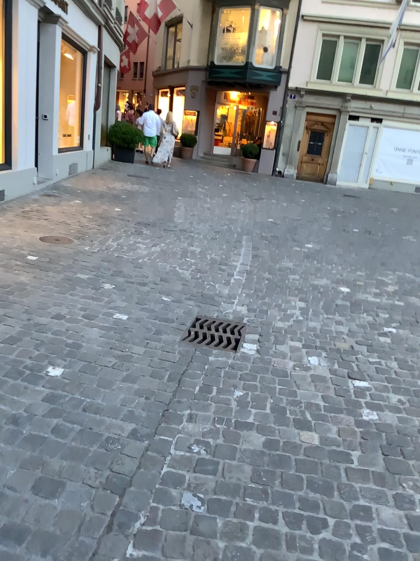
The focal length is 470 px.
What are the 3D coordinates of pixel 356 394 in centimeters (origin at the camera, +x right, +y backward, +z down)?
(79, -250, 64)

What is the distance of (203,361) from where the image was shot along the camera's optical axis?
107 inches

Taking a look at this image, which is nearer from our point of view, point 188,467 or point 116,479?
point 116,479

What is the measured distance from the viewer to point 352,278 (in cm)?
466

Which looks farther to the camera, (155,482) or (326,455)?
(326,455)

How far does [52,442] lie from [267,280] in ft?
9.34

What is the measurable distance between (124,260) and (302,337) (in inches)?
77.0

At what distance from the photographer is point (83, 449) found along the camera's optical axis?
1859 millimetres

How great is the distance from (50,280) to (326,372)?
85.8 inches

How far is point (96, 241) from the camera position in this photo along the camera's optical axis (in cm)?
493

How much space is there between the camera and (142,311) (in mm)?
3328

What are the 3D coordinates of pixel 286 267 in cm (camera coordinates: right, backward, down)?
(80, -482, -7)

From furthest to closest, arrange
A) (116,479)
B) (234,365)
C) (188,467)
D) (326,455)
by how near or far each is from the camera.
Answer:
1. (234,365)
2. (326,455)
3. (188,467)
4. (116,479)

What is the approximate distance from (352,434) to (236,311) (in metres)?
1.56

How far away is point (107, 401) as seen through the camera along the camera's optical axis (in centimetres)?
220

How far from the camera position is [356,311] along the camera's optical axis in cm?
378

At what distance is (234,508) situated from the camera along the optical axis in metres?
1.66

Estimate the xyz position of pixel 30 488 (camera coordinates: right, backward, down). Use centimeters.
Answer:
(-63, -163, 75)

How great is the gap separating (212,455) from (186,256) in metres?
3.04

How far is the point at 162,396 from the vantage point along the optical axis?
7.60ft

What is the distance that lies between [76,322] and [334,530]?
1.96m

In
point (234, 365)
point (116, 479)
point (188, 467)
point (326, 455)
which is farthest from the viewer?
point (234, 365)

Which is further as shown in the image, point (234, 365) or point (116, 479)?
point (234, 365)
